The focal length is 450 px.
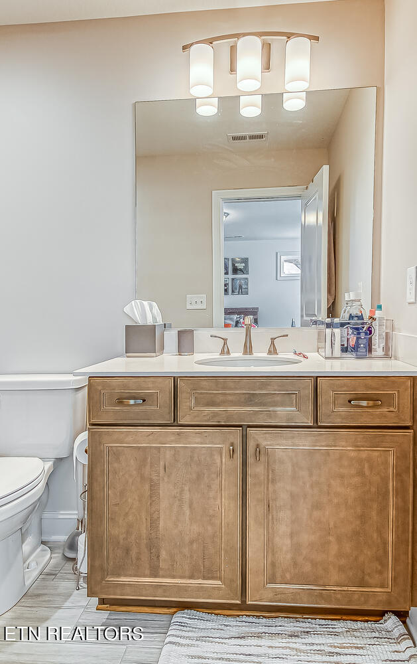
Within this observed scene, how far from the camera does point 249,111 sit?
2004mm

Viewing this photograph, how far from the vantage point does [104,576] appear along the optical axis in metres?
1.52

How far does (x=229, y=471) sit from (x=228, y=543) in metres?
0.23

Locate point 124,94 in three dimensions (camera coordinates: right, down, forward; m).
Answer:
(-0.39, -1.08, 2.07)

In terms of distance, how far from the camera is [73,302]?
214cm

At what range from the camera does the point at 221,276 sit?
6.69 ft

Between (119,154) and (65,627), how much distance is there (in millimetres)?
1894

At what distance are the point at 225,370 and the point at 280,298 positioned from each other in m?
0.66

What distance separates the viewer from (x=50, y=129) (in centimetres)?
211

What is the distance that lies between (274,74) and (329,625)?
85.1 inches

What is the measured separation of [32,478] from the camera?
1.65 m

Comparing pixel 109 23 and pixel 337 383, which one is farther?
pixel 109 23

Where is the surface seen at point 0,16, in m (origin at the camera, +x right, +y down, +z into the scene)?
(-0.93, -1.41, 2.03)

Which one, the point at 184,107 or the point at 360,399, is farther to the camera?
the point at 184,107

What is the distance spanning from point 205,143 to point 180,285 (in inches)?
25.5

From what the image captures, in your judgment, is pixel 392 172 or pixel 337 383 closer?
pixel 337 383

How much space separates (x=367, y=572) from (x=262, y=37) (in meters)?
2.09

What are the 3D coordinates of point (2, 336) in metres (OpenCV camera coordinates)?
(-0.99, 0.02, 2.17)

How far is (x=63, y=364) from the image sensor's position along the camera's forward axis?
2152mm

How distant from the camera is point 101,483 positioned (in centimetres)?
152

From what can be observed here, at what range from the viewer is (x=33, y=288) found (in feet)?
7.06
